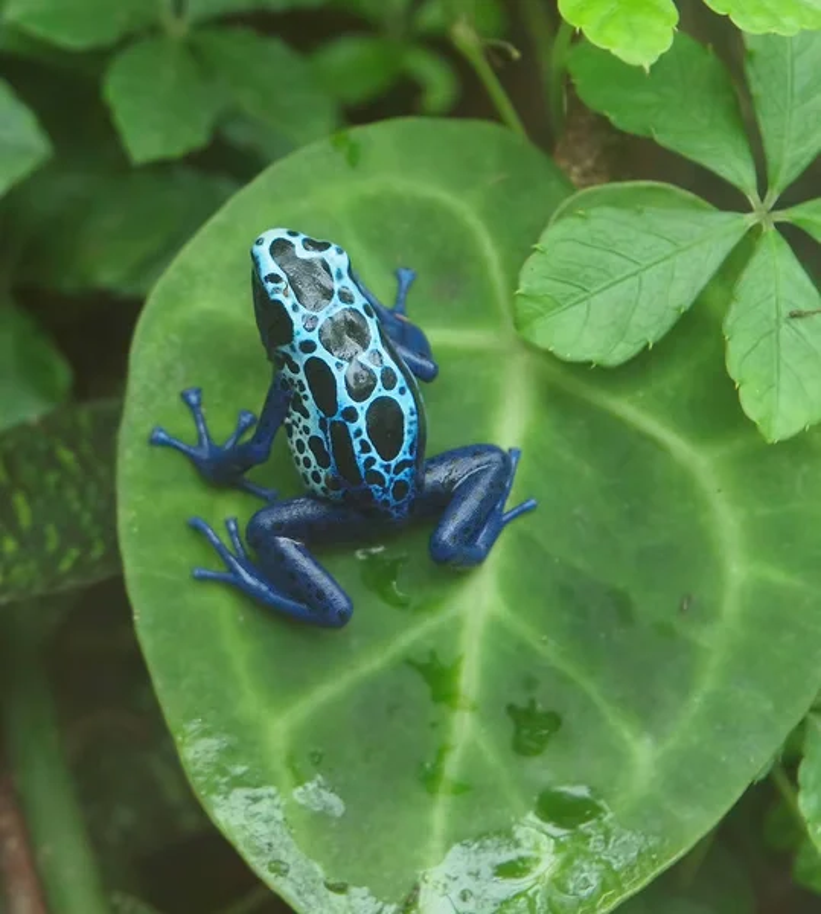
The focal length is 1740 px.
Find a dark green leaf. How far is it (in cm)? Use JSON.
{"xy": [620, 271], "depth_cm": 21.8}
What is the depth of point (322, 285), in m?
0.234
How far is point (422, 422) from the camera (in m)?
0.233
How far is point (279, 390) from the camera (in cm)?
23.4
